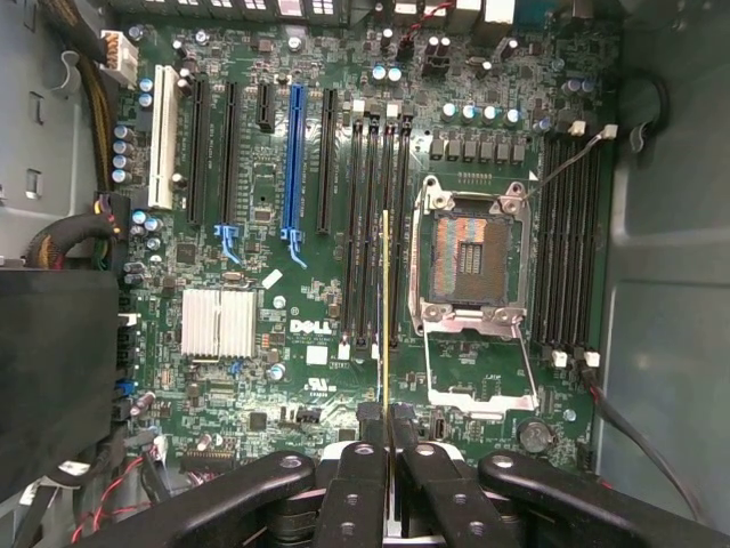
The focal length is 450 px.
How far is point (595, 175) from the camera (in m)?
0.292
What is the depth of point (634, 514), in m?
0.085
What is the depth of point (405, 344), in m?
0.293
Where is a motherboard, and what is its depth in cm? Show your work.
Position in the image: (346, 244)
Opposite edges: (130, 242), (602, 245)
Apparent span = sqrt((602 - 130)^2 + (245 - 242)^2) = 472 px
Actual span ≈ 30.7 cm
Depth = focal length * actual span / apparent span = 450 * 30.7 / 472 = 29.3 cm
